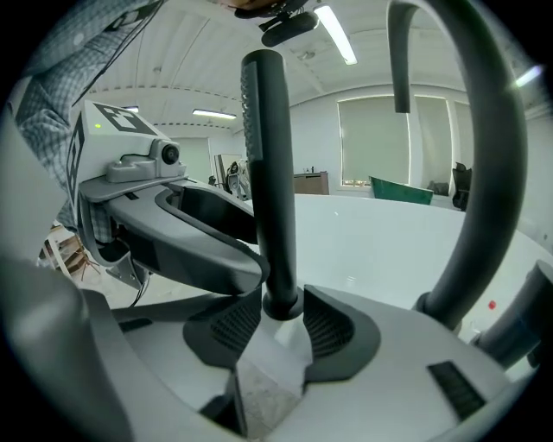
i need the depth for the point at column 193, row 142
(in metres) Roughly 3.640 metres from the viewpoint.
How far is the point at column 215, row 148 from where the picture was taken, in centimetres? It's roughly 413.8 centimetres from the lens.
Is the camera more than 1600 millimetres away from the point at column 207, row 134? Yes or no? Yes
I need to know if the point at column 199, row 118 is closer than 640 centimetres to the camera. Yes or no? Yes
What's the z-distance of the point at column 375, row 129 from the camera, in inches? 84.0 inches.
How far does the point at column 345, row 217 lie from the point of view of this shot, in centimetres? About 47.0 centimetres from the camera.
